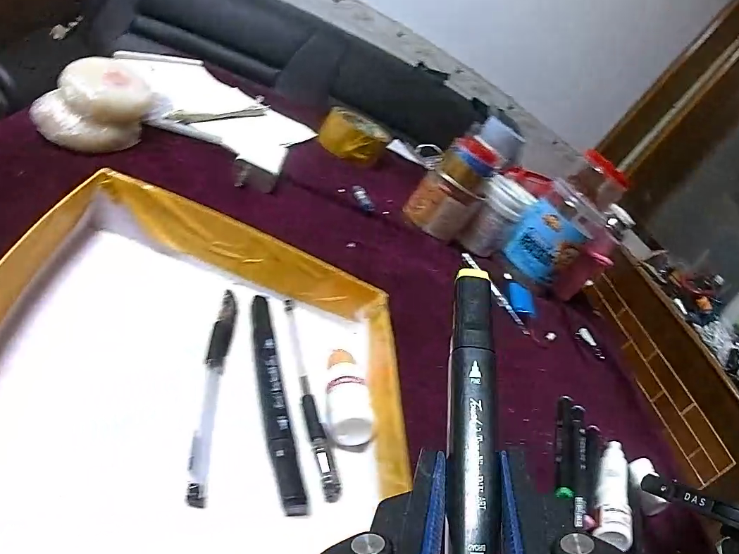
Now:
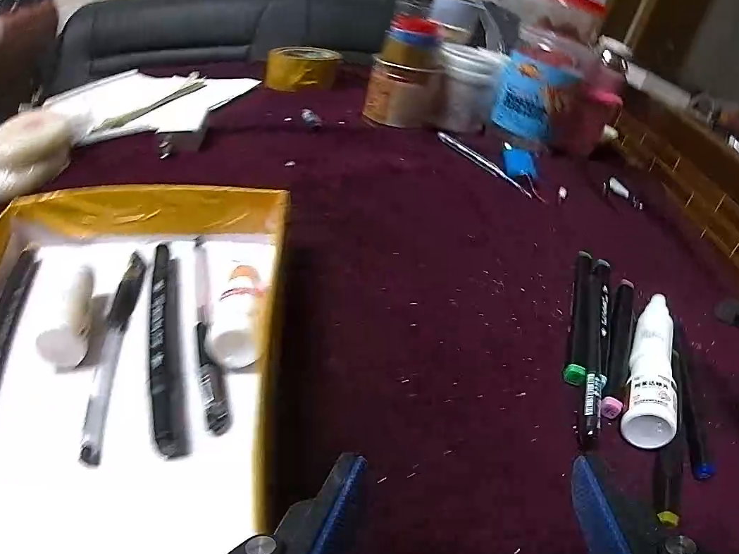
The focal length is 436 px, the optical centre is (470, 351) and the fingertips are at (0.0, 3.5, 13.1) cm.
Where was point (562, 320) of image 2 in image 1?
[552, 451]
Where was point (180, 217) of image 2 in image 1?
[278, 274]
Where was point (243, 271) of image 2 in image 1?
[346, 356]
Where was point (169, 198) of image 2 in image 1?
[276, 252]
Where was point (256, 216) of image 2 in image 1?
[350, 303]
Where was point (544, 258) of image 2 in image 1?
[539, 395]
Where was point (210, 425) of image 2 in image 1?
[329, 493]
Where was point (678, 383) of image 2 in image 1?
[625, 511]
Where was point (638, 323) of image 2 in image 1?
[603, 462]
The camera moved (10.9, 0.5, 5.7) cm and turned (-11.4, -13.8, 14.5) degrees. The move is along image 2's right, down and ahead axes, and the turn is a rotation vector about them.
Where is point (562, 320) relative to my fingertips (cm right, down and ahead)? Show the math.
Same point in image 1: (552, 451)
Lens distortion: small
Without the rotation = (552, 451) rotated by (11.4, 13.8, -14.5) degrees = (678, 329)
Shift in x = 678 - 562 = 116 px
Pixels from centre = 678 - 470 = 208 px
Depth = (focal length * move right - pixels from centre * move ahead) / shift = (436 * 10.9 - 208 * 5.7) / 116 = (4752.4 - 1185.6) / 116 = 3566.8 / 116 = 30.7 cm
Right of the camera = (x - centre x) * depth / focal length = (562 - 470) * 30.7 / 436 = 6.5 cm
Down from the camera = (y - centre y) * depth / focal length = (320 - 351) * 30.7 / 436 = -2.2 cm
Offset = (right, down, depth) - fingertips = (6.5, -2.2, 30.7) - (0.0, 3.5, 13.1) = (6.5, -5.7, 17.6) cm
Between the fingers? no
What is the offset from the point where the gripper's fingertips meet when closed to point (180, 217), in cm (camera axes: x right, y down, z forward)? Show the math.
Same point in image 1: (278, 274)
Lens distortion: too large to triangulate
Depth by eye ≈ 22.5 cm
Right of the camera ≈ -18.6 cm
Down from the camera ≈ -8.6 cm
Offset = (right, down, depth) - fingertips = (-18.6, -8.6, 22.5) - (0.0, 3.5, 13.1) = (-18.6, -12.1, 9.4) cm
Between the fingers? no
